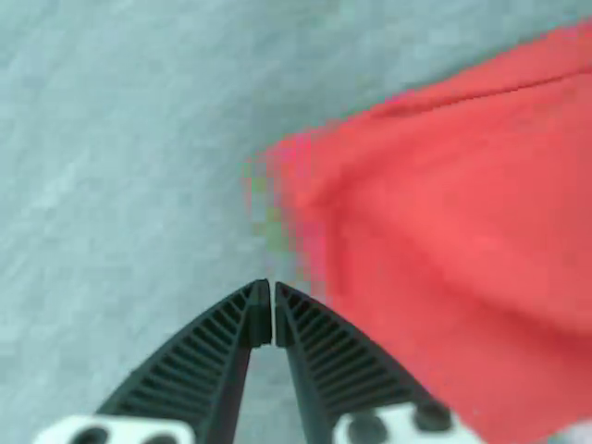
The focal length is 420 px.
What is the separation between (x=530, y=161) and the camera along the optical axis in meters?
0.188

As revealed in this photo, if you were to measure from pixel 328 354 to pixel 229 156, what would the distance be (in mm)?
121

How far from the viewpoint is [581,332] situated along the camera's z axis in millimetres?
179

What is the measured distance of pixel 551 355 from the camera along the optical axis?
181mm

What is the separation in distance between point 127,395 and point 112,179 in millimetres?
133

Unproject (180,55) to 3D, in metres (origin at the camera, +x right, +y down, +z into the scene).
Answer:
(-0.053, -0.078, 0.195)

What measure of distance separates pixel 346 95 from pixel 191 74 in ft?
0.239

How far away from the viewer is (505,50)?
195 mm

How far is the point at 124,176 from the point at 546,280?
0.638 ft

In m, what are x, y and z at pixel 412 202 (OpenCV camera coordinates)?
(0.052, -0.009, 0.187)

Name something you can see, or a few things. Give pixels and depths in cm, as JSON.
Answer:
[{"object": "grey table cover", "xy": [112, 139], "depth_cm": 19.4}, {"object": "red shirt", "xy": [462, 213], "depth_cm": 18.6}]

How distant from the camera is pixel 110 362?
0.189 meters

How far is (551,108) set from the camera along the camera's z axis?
0.188m

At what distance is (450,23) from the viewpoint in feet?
0.640

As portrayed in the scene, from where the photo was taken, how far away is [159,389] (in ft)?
0.279
